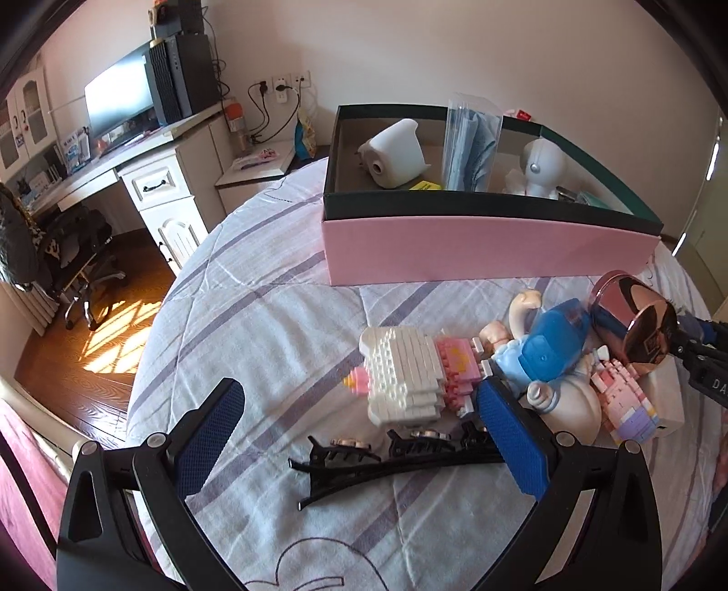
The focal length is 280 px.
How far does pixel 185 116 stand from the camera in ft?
2.39

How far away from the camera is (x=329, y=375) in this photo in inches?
4.83

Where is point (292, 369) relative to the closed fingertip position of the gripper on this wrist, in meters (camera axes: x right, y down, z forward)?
(-0.030, -0.002, -0.006)

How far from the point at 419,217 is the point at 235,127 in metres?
1.21

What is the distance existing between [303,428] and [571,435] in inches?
3.95

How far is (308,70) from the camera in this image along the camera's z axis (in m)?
0.89

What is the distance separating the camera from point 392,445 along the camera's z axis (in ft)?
0.32

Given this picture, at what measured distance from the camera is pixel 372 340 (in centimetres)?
11.8

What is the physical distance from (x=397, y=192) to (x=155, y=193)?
1.02 meters

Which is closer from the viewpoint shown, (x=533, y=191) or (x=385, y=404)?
(x=385, y=404)

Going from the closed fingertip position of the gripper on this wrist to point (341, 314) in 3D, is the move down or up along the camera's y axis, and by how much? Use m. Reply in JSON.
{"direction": "up", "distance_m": 0.027}

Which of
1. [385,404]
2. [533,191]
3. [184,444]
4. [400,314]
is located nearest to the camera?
[184,444]

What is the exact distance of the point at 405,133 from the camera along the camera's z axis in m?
0.20

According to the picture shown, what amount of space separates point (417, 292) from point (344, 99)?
121.9 centimetres

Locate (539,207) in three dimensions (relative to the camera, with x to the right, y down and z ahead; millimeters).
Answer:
(97, -50, 122)

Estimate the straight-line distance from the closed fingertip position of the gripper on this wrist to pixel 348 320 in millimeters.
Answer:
27

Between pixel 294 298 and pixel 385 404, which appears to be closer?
pixel 385 404

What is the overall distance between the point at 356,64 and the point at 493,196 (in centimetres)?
120.6

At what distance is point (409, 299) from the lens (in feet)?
0.50

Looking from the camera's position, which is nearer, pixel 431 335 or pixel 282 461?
pixel 282 461

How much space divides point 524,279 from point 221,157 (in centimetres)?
116.7

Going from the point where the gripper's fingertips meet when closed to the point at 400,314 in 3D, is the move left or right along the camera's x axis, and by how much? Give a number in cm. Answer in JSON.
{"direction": "right", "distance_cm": 2.2}

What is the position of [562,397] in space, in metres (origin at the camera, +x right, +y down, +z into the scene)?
(0.072, 0.035, 0.075)

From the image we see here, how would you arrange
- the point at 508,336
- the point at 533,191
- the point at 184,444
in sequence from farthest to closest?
1. the point at 533,191
2. the point at 508,336
3. the point at 184,444

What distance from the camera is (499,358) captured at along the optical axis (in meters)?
0.10

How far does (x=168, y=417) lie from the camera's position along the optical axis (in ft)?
0.35

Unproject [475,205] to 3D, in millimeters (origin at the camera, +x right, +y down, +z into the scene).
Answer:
(58, -46, 124)
